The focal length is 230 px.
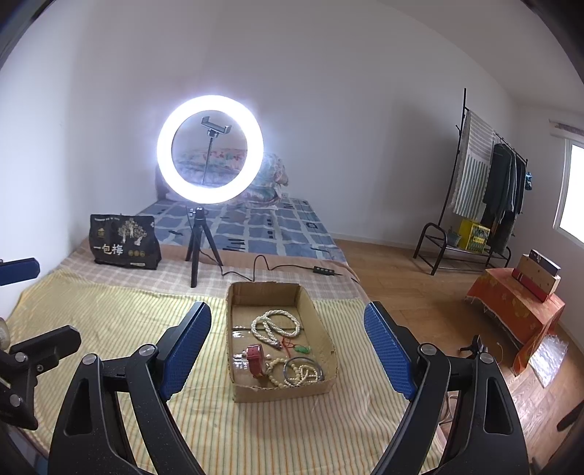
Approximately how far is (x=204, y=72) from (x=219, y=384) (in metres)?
1.925

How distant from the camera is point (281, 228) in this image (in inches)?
43.15

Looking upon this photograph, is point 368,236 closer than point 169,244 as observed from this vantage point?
No

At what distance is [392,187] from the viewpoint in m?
1.830

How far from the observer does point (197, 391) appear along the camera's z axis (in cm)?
28.4

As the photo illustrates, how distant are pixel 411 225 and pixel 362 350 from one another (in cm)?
195.2

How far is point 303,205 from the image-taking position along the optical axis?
161.7 cm

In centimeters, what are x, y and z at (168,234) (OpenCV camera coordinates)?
(-47.0, -3.3, 80.3)

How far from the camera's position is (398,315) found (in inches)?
42.47

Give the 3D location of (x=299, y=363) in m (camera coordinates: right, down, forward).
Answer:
(0.022, 0.222, 0.374)

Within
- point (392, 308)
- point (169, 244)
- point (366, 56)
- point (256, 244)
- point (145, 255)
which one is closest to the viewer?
point (145, 255)

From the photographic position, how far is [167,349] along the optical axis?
2.86 inches

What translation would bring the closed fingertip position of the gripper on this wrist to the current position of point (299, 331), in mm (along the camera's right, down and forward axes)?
(26, 152, 328)

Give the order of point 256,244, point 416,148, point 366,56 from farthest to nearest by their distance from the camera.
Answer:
point 416,148 → point 366,56 → point 256,244

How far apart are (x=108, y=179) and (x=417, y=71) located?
2.415 m

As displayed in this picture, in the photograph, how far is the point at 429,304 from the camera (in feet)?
3.942

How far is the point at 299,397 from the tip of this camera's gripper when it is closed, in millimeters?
285

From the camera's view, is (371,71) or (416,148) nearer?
(371,71)

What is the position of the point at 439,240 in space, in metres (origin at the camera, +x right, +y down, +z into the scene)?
(1.377, -0.019, 1.705)

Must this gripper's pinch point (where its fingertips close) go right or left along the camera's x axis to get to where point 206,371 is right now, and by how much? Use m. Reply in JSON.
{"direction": "left", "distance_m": 0.140}

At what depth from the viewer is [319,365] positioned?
369 mm

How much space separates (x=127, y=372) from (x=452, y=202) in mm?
2103

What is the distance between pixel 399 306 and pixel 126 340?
4.244 feet

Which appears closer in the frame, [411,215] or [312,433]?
[312,433]

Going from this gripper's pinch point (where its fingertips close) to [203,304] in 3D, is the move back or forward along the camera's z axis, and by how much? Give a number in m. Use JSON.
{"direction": "back", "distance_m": 0.021}

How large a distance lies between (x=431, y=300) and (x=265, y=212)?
122.4 cm

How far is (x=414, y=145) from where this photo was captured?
5.452ft
